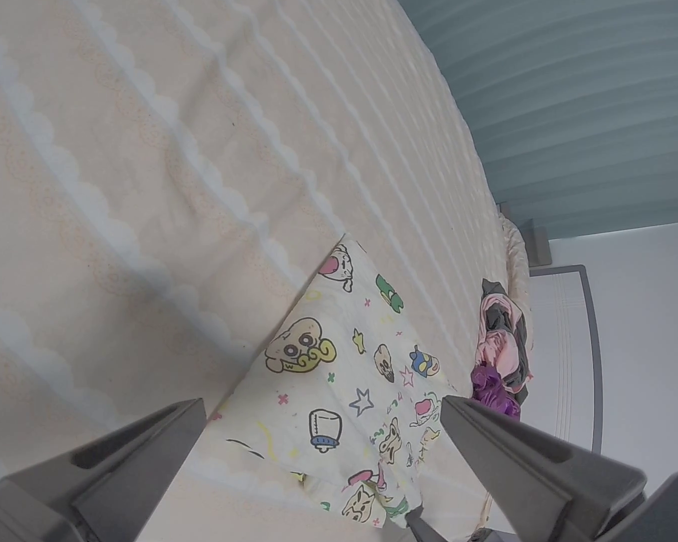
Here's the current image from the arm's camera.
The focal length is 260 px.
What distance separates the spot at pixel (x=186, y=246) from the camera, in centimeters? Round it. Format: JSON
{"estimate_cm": 15}
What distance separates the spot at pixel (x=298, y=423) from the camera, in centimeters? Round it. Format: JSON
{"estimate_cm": 15}
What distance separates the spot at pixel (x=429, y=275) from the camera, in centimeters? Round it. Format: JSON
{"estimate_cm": 42}
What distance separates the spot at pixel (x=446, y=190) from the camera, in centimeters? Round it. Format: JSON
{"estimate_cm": 57}
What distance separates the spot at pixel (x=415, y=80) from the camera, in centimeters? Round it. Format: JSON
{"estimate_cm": 57}
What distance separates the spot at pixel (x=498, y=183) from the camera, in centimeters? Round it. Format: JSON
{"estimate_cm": 140}
